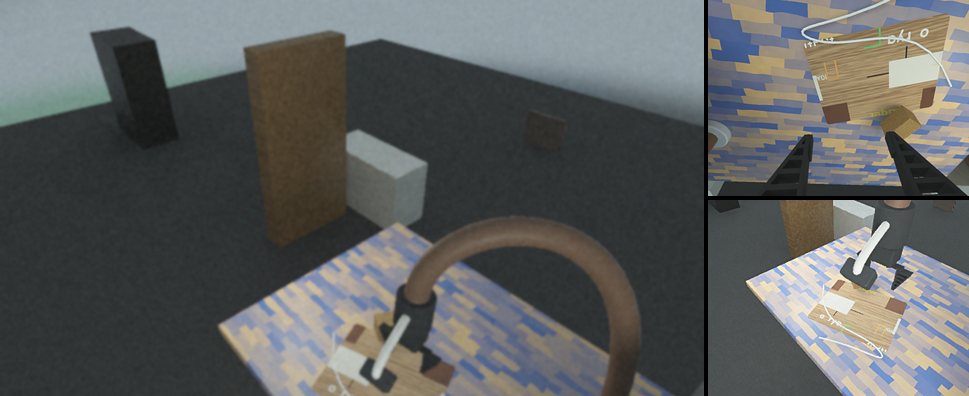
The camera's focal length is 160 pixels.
the spot at pixel (867, 105) distance from the box near (901, 122)	3.6 in
the spot at pixel (880, 194) camera range	93.4 in
the box near (901, 122) z-depth	15.6 in
real distance the spot at pixel (916, 120) to the spot at pixel (822, 109)	9.2 in
the spot at pixel (916, 120)-the spot at pixel (712, 50) closer to camera	The spot at pixel (712, 50)
the spot at pixel (712, 50) / the spot at pixel (961, 52) distance	20.1 in
the spot at pixel (822, 109) camera depth	16.4 in
depth reading for the spot at pixel (961, 52)	13.8 in
